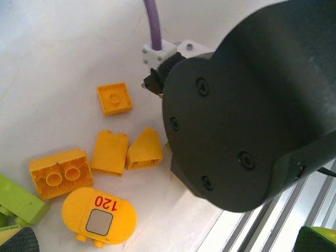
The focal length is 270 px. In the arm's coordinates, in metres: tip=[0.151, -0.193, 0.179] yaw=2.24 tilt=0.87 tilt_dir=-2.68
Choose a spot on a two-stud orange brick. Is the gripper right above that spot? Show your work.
Two-stud orange brick: pixel (60, 172)
Spot straight below the gripper: (122, 248)
Offset right in the image ~ -0.060 m
Offset up in the image ~ 0.063 m
Image right, in the arm's axes = (cos(yaw), sin(yaw)) = (cos(2.24), sin(2.24)) = (-0.620, 0.784)
Image up, in the arm's axes = (-sin(yaw), cos(yaw)) = (-0.784, -0.620)
Move = offset right * image right + offset up * image up = -0.060 * (-0.620, 0.784) + 0.063 * (-0.784, -0.620) = (-0.012, -0.086) m
Goal = tip + move = (0.151, -0.193) + (-0.012, -0.086) = (0.139, -0.279) m
Distance to move = sqrt((-0.012)**2 + (-0.086)**2) = 0.087 m
Lined up (within 0.02 m)? 0.087 >= 0.02, so no
